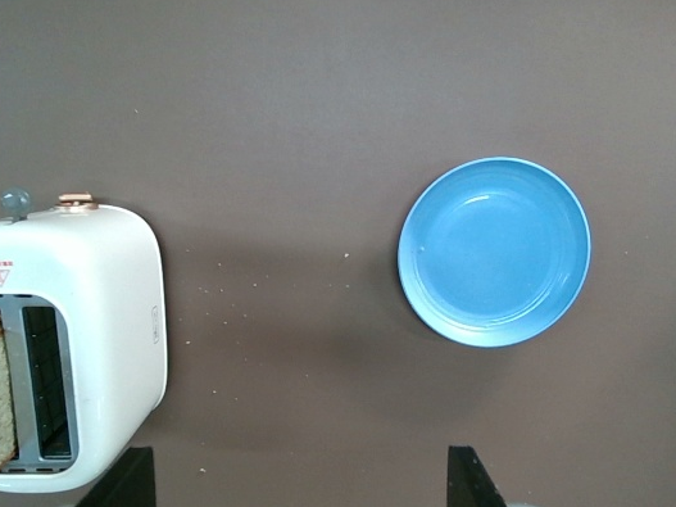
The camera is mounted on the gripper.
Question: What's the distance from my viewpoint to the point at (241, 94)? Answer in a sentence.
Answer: The point at (241, 94) lies at roughly 0.502 metres from the camera.

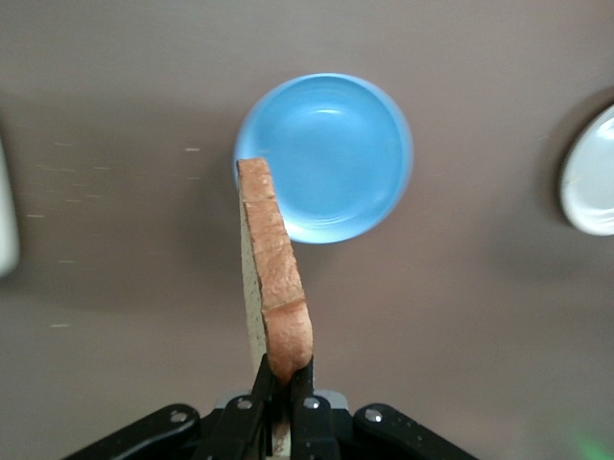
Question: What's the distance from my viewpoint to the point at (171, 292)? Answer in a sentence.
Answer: The point at (171, 292) lies at roughly 0.498 metres from the camera.

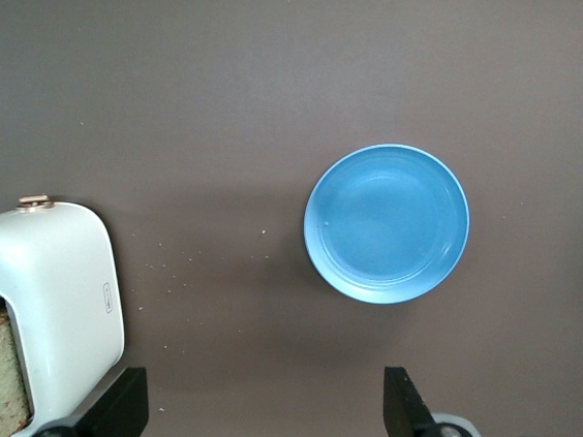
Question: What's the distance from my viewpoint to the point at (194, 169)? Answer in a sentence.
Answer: The point at (194, 169) lies at roughly 0.498 metres from the camera.

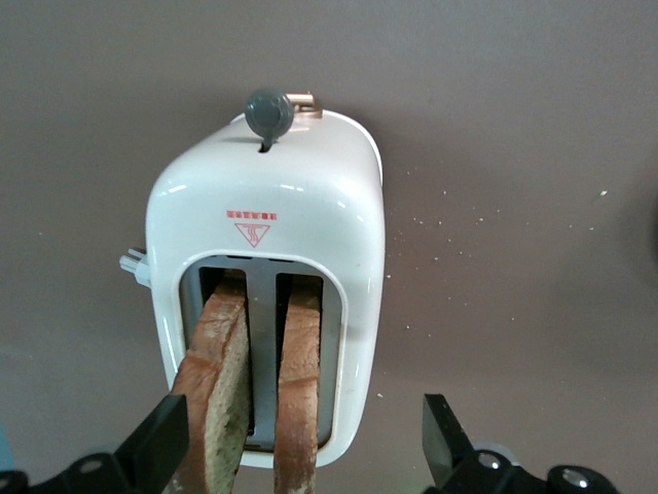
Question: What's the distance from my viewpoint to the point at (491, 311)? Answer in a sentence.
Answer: The point at (491, 311) lies at roughly 0.401 metres from the camera.

